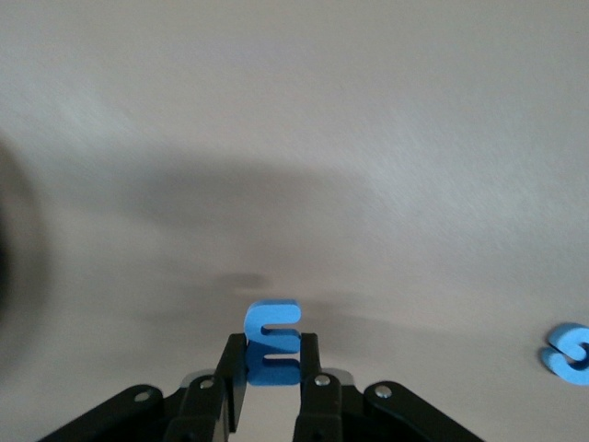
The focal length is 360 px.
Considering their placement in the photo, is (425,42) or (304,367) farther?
(425,42)

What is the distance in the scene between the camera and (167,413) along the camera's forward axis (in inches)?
4.26

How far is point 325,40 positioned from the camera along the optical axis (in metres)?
0.18

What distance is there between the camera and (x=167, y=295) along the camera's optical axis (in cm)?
19.9

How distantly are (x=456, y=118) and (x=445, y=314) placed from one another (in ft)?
0.34

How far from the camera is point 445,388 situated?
0.20m

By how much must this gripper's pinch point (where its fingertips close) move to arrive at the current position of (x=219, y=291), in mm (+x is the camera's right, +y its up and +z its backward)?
(-32, 21, -34)

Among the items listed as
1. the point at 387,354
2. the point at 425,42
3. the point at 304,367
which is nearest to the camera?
the point at 304,367

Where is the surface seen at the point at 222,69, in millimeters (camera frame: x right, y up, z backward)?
(-38, 79, -183)

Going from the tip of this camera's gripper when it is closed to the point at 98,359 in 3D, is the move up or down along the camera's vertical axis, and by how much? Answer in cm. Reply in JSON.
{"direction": "down", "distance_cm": 2.0}

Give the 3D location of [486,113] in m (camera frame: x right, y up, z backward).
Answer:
(0.097, 0.055, -0.180)

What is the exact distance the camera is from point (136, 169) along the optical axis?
0.19 meters

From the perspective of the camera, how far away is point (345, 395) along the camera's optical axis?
0.12 meters

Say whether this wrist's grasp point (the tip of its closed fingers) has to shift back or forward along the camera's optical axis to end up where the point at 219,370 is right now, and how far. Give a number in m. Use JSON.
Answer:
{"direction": "back", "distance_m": 0.037}

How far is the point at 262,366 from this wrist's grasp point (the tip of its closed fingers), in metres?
0.02

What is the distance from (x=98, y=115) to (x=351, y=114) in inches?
5.29

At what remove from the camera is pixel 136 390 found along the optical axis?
0.11 m

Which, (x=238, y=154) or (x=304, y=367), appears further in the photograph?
(x=238, y=154)

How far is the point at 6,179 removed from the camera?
0.641ft

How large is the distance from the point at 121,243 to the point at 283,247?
9.0 cm

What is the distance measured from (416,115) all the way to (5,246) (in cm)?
23.7

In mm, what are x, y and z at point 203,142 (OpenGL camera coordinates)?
(-49, 42, -188)

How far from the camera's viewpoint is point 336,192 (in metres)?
0.19

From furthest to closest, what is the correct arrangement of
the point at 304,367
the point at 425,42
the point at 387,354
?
1. the point at 387,354
2. the point at 425,42
3. the point at 304,367

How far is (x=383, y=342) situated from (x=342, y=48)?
0.16 m

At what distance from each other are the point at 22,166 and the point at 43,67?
2.14 inches

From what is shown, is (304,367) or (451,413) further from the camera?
(451,413)
